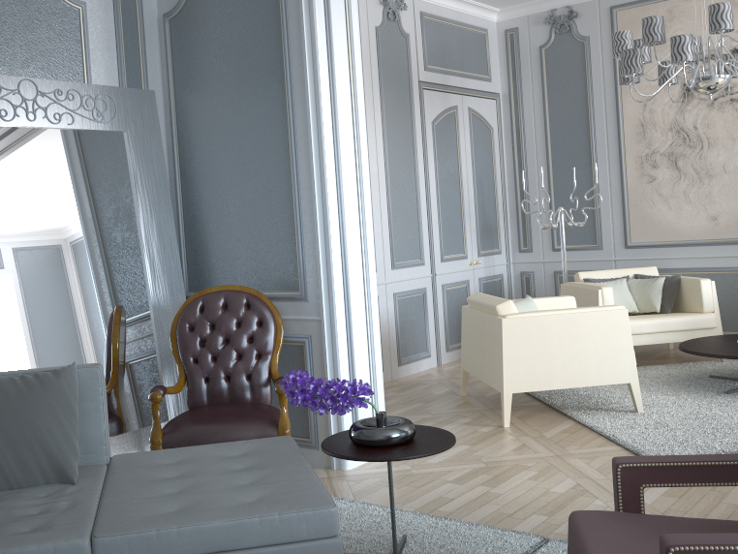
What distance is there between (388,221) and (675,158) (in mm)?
2230

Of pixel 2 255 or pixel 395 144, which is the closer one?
pixel 2 255

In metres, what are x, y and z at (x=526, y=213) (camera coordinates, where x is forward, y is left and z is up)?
(6.57, -1.19, 0.48)

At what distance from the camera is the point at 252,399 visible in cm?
372

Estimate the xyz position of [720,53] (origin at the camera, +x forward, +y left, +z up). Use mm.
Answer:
(4834, -1943, 1239)

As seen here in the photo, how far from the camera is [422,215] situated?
6.18 metres

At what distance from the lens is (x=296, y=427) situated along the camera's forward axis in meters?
3.91

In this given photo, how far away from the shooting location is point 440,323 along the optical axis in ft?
20.8

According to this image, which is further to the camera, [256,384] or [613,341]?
[613,341]

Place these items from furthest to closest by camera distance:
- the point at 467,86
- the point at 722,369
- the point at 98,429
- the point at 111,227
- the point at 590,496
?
the point at 467,86 → the point at 722,369 → the point at 111,227 → the point at 590,496 → the point at 98,429

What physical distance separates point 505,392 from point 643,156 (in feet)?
9.68

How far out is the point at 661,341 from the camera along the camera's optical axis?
223 inches

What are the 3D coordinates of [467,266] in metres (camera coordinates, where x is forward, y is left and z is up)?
(6.67, -0.75, 0.08)

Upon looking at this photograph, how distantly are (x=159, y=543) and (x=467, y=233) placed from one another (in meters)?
4.90

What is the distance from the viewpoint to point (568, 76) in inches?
268

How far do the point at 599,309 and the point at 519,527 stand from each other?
1772mm

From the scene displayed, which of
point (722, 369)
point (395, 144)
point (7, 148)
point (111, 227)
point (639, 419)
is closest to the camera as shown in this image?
point (7, 148)

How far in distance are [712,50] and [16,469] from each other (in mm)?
5519

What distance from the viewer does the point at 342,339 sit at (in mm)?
3765

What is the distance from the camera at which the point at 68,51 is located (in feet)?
12.5

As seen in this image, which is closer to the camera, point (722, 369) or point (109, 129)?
point (109, 129)

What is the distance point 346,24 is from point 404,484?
2014 millimetres

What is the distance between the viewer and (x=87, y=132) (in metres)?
3.82
